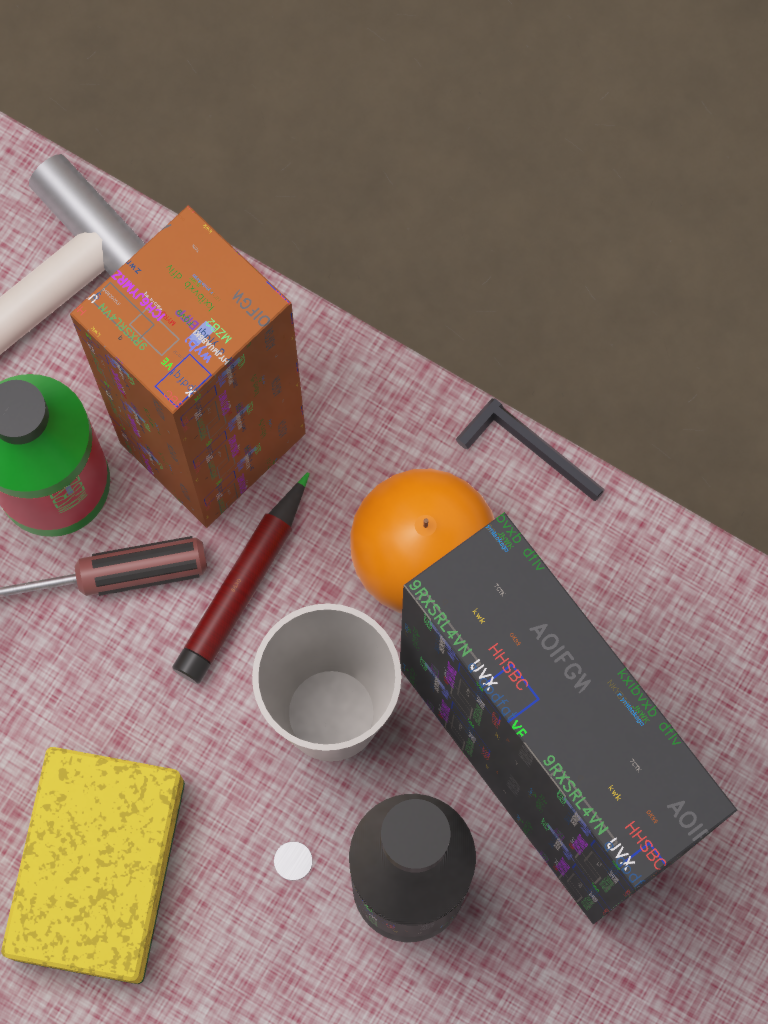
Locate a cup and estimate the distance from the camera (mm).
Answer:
[327,680], 1211 mm

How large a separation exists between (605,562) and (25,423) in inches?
13.07

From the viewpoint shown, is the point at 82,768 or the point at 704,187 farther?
the point at 704,187

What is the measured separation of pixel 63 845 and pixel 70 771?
0.127ft

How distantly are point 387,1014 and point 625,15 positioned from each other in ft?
3.922

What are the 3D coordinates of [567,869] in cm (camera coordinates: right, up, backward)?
(9.3, -18.2, -113.5)

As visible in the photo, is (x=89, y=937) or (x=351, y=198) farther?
(x=351, y=198)

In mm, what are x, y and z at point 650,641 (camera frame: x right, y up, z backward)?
(146, -71, -1221)

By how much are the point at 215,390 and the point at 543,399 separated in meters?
0.964

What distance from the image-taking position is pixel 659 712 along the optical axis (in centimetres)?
100.6

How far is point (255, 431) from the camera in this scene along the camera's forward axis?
1166 millimetres

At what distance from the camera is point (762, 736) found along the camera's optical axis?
3.963ft

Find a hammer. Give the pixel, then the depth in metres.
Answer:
[75, 258], 1.251 metres

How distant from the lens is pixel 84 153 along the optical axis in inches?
80.86

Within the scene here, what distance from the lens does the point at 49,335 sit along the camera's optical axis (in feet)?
4.154

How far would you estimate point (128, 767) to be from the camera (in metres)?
1.169

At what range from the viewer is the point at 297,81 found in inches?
81.61

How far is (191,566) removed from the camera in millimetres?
1211

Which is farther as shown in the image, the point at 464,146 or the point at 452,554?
the point at 464,146
